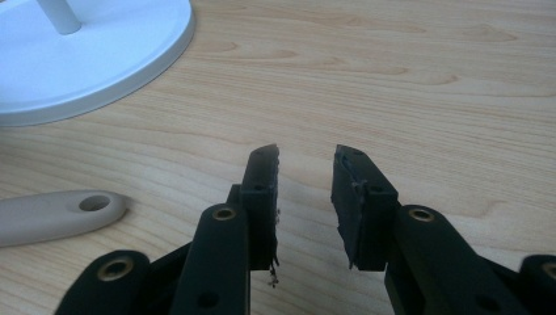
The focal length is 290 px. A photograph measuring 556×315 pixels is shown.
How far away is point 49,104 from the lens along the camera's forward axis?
0.186 m

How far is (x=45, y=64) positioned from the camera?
21.6 centimetres

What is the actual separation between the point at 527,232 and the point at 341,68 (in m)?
0.145

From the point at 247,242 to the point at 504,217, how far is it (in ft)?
0.458

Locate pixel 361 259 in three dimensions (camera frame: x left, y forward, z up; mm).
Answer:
(-23, 78, -28)

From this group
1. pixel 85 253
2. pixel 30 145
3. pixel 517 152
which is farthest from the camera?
pixel 30 145

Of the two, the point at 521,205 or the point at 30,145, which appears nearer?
the point at 521,205

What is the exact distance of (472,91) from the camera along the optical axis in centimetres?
19.0

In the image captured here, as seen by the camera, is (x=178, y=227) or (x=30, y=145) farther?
(x=30, y=145)

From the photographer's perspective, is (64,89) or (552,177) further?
(64,89)

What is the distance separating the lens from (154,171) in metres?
0.163

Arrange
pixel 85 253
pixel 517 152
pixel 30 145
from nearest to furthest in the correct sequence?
pixel 85 253, pixel 517 152, pixel 30 145

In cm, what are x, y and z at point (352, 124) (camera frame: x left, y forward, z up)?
(-4.7, 17.8, 2.1)

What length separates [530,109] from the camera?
0.585 feet

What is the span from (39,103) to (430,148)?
24.9cm

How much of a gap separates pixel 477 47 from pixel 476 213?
0.148 metres

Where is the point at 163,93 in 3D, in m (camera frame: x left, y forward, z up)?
(0.082, 0.203, 0.045)

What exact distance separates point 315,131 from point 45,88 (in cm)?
19.0

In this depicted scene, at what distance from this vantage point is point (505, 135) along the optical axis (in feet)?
0.547

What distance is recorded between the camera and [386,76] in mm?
203

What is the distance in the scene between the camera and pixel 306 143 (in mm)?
170

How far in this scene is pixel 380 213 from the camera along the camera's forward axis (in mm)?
74

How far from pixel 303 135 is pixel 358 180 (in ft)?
0.321
